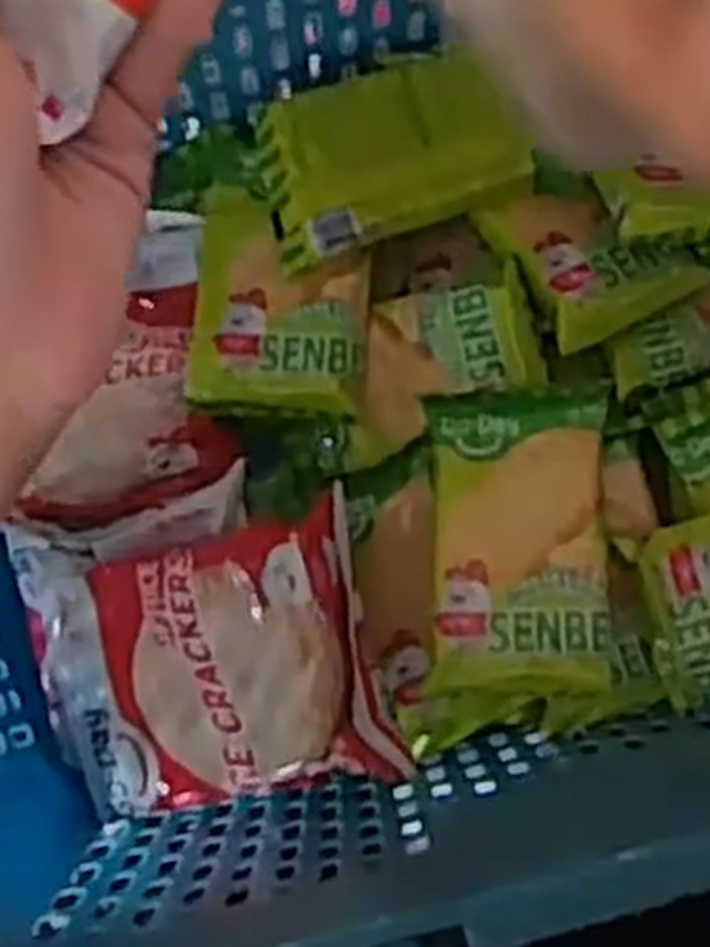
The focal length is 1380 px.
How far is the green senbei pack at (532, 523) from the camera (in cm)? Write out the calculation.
Opposite edges: (518, 395), (522, 690)
True span ≈ 9.2 cm
Span in the image = √((522 − 518)² + (690 − 395)²) = 295 px
Distance from the camera = focal length × true span / span in the image = 1380 × 9.2 / 295 = 43.0 cm
